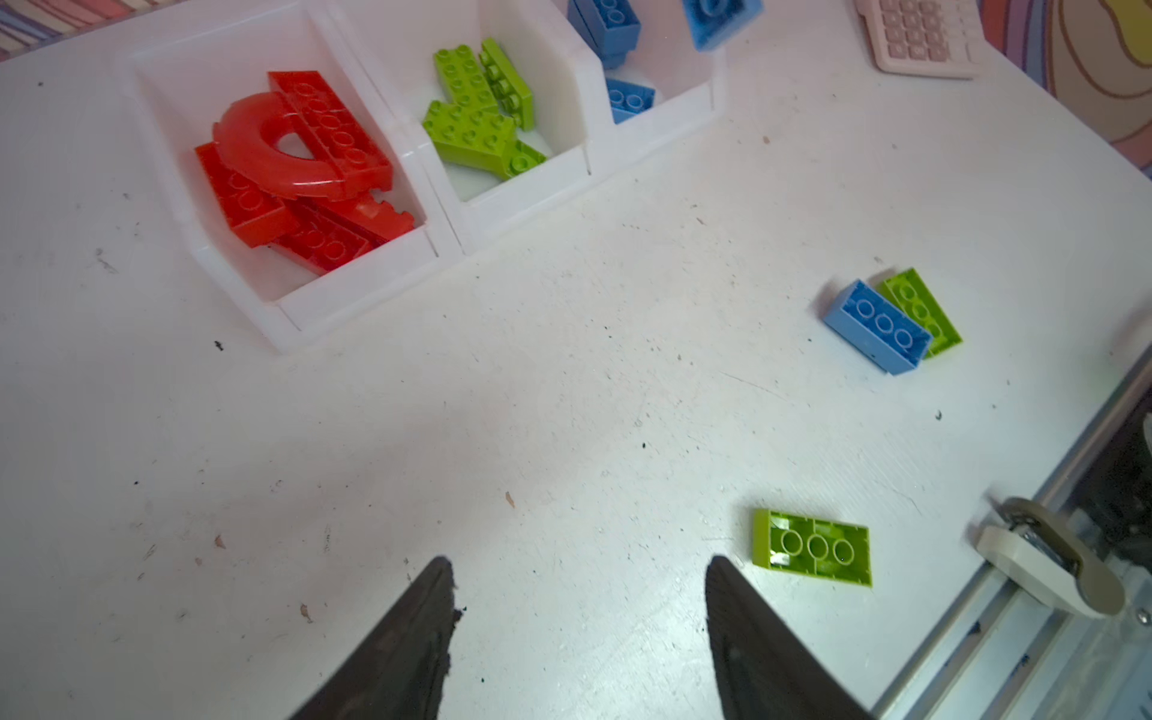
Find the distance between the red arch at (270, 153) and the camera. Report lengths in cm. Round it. approximately 24 centimeters
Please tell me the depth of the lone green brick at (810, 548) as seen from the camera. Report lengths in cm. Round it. approximately 25 centimeters
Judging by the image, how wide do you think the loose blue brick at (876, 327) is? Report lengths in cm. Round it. approximately 4 centimeters
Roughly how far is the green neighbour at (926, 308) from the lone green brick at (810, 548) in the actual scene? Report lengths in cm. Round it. approximately 20 centimeters
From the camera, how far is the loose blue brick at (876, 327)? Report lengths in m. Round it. approximately 0.29 meters
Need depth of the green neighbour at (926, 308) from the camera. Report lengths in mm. approximately 310 millimeters
